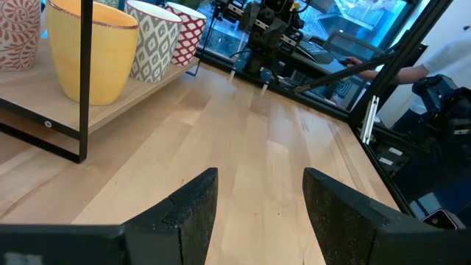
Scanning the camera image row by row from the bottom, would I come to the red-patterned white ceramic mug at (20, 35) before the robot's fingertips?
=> No.
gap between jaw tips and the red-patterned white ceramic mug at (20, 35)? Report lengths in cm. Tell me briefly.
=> Around 33.3 cm to the red-patterned white ceramic mug at (20, 35).
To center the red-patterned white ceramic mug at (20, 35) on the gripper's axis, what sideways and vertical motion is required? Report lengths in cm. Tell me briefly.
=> You'd move 26.0 cm to the left and 7.0 cm up.
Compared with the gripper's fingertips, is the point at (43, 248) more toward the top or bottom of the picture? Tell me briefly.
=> The point at (43, 248) is closer to the bottom edge than the gripper's fingertips.
